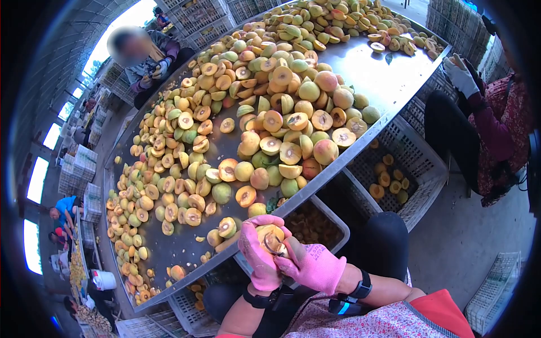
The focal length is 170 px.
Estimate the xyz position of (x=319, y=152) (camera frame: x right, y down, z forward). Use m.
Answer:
(0.101, -0.052, 0.404)

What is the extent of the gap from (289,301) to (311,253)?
0.503 ft

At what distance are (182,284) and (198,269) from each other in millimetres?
103

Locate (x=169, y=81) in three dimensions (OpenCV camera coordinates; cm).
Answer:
(-67.3, -57.7, 81.8)

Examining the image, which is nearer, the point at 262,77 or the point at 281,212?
the point at 281,212

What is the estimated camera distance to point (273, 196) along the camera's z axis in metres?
0.46

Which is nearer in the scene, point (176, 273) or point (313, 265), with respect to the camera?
point (313, 265)

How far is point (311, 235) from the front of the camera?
66.5 cm

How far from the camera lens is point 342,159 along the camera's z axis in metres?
0.39

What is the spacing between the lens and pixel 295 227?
714 millimetres

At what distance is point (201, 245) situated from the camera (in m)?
0.48

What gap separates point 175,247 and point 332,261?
0.53 meters

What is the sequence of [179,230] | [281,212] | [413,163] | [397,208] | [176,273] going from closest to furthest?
[281,212] < [176,273] < [179,230] < [413,163] < [397,208]

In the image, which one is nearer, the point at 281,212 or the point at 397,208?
the point at 281,212

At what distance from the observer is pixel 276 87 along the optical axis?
1.586 feet

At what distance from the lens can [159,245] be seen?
0.53 metres

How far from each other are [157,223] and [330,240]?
2.305 feet

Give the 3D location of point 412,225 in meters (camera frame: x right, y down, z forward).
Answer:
(0.446, 0.171, 0.426)

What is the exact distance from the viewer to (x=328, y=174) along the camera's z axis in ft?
1.26

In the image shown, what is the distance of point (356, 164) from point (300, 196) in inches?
21.06

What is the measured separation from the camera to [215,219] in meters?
0.50

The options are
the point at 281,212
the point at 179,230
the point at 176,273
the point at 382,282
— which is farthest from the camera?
the point at 179,230

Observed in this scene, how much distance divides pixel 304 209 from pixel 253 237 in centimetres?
48.9
